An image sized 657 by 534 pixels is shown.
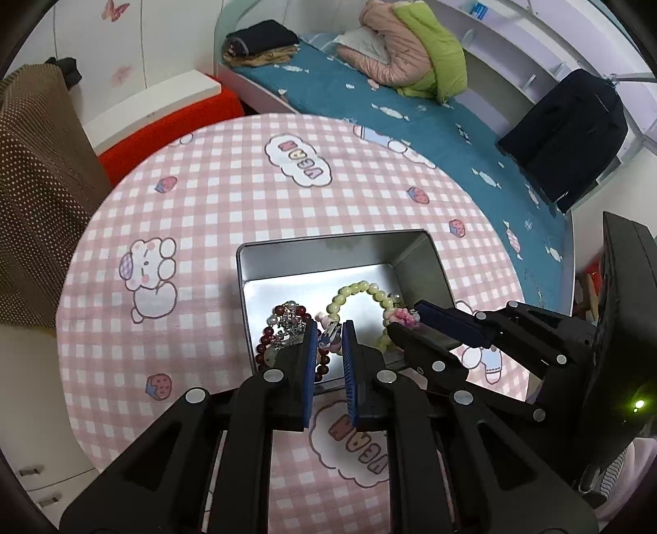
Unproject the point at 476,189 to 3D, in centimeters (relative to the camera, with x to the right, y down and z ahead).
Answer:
(56.8, -28.6, 82.4)

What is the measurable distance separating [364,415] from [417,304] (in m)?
0.114

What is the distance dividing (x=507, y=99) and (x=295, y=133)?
1.598m

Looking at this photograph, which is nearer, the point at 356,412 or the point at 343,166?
the point at 356,412

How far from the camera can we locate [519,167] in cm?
108.9

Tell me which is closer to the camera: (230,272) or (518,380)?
(230,272)

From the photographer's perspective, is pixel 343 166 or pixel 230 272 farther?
pixel 343 166

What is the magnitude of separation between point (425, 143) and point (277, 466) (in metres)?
1.046

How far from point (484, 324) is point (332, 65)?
1372 millimetres

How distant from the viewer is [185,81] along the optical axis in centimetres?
77.7

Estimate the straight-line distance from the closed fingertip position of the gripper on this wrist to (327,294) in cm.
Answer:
8.7

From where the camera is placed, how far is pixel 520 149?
3.238 feet

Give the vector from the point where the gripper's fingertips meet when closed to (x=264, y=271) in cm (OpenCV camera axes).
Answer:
(-5.0, -2.9, 6.2)

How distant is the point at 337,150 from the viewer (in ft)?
0.981

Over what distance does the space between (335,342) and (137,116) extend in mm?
1085

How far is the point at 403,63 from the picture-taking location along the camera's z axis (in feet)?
2.883

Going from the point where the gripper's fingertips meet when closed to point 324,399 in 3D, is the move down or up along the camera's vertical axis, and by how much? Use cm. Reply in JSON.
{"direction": "down", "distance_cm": 7.3}

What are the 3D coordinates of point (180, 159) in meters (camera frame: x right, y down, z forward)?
(-0.174, -0.122, 0.238)

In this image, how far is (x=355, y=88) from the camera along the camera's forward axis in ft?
3.053

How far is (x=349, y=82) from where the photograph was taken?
3.112 feet

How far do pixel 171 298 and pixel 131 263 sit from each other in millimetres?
59

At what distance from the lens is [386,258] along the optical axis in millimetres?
232

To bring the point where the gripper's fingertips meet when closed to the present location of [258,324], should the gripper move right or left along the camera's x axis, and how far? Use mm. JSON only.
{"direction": "left", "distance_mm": 56}

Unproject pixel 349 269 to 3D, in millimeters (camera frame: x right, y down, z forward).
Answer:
(19, 5, 232)

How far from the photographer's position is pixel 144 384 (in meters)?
0.146

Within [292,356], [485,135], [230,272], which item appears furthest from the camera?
[485,135]

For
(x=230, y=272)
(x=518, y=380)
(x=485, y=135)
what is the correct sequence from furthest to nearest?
1. (x=485, y=135)
2. (x=518, y=380)
3. (x=230, y=272)
